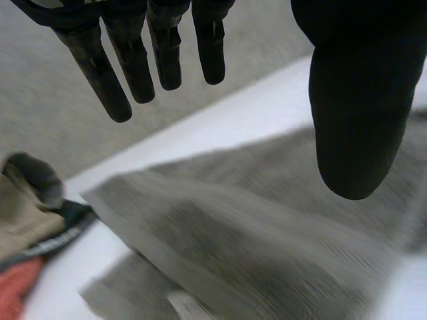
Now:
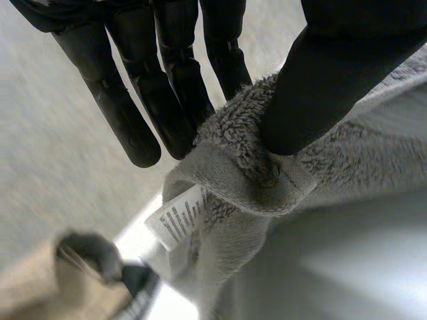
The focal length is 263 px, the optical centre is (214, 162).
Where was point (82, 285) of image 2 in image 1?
[19, 204]
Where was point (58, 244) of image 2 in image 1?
[7, 159]
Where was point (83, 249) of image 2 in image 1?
[30, 175]
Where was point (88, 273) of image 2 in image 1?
[28, 196]
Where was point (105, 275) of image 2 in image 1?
[44, 204]
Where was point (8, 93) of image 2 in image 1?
out of view
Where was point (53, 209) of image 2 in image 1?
[9, 132]
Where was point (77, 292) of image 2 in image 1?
[13, 209]
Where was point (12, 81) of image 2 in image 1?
out of view
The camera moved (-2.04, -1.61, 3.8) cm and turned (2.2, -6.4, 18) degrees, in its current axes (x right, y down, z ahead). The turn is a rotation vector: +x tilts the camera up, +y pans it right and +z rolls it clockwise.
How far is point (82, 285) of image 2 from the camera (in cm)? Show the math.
Match in image 1: (19, 204)
Lens distortion: small
Without the rotation = (19, 204) rotated by (-2.2, 6.4, -18) degrees = (81, 262)
Disparity in y = 262 - 285 = -23 px
Pixels from centre = 262 - 162 = 100 px
Depth = (focal length * move down - pixels from centre * move ahead) / disparity = (263 * (-1.61) - 100 * 3.8) / (-23) = (-423.43 - 380) / (-23) = -803.43 / (-23) = 34.9 cm
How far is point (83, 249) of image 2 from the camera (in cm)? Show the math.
Match in image 1: (30, 175)
Lens distortion: small
Without the rotation = (30, 175) rotated by (-2.2, 6.4, -18) degrees = (83, 232)
Disparity in y = 232 - 249 = -17 px
Pixels from centre = 232 - 162 = 70 px
Depth = (focal length * move down - pixels from centre * move ahead) / disparity = (263 * (-1.61) - 70 * 3.8) / (-17) = (-423.43 - 266) / (-17) = -689.43 / (-17) = 40.6 cm
